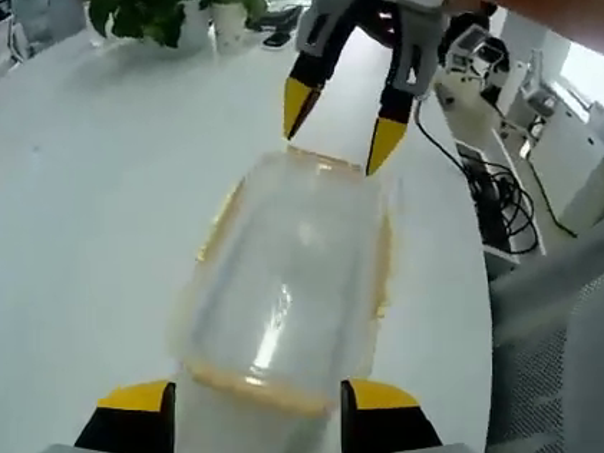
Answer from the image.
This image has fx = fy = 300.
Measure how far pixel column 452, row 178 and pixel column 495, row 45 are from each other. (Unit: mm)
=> roughly 3469mm
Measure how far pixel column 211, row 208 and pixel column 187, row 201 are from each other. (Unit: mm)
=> roughly 27mm
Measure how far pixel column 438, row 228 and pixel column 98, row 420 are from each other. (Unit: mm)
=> roughly 336mm
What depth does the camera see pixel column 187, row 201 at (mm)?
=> roughly 281mm
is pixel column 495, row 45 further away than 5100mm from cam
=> no
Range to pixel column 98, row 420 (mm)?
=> roughly 62mm
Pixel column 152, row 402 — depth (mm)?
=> roughly 79mm
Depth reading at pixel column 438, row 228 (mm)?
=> roughly 316mm
